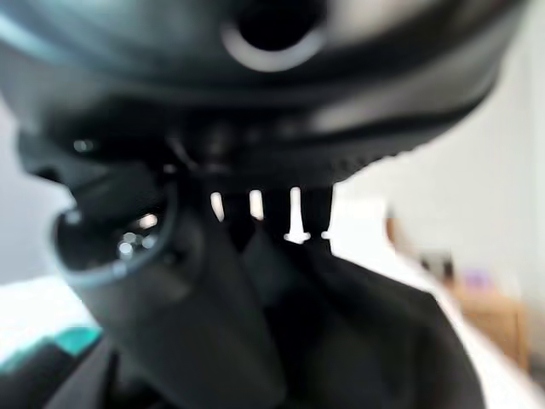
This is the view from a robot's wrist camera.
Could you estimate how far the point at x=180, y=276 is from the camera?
60 millimetres

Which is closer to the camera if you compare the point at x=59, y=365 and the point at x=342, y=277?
The point at x=342, y=277

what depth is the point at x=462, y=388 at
79 millimetres

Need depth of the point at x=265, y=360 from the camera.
76 millimetres

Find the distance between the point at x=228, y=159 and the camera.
66 millimetres

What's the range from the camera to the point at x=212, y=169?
68 millimetres

